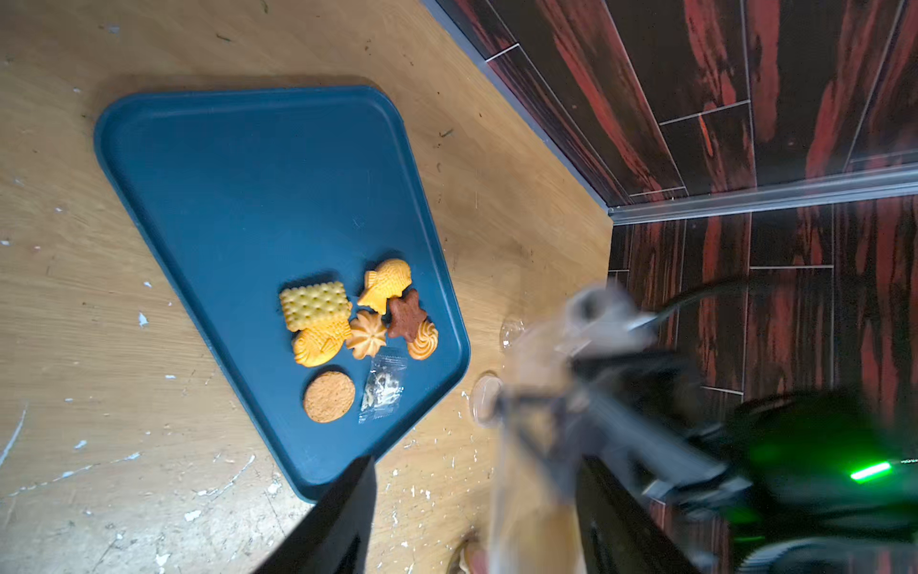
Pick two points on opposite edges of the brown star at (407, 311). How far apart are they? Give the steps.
Actual size ≈ 4.8 cm
Edge pixels: (407, 341), (408, 291)
Size in the image = sqrt((408 - 407)^2 + (341 - 291)^2) = 50 px
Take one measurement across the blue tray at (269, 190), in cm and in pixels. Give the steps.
Actual size ≈ 22.7 cm
Edge pixels: (190, 315), (419, 179)
Size in the image = sqrt((419 - 190)^2 + (315 - 179)^2) = 266 px
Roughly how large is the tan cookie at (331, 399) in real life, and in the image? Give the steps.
Actual size ≈ 4.2 cm
Edge pixels: (312, 380), (345, 413)
Size in the image = sqrt((345 - 312)^2 + (413 - 380)^2) = 47 px
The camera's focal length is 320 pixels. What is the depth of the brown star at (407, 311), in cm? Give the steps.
Distance = focal length * actual size / size in the image = 320 * 4.8 / 50 = 30.7 cm
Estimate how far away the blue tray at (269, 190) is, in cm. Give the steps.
Distance = focal length * actual size / size in the image = 320 * 22.7 / 266 = 27.3 cm
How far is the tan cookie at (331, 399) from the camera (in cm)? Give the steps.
Distance = focal length * actual size / size in the image = 320 * 4.2 / 47 = 28.6 cm
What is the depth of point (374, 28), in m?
0.316
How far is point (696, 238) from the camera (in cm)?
69.4
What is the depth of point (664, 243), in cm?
73.2
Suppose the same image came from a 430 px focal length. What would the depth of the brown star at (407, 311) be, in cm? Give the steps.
Distance = focal length * actual size / size in the image = 430 * 4.8 / 50 = 41.3 cm
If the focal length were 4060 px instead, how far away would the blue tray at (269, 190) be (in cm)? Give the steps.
Distance = focal length * actual size / size in the image = 4060 * 22.7 / 266 = 346.5 cm
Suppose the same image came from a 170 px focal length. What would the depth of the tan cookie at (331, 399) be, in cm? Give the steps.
Distance = focal length * actual size / size in the image = 170 * 4.2 / 47 = 15.2 cm
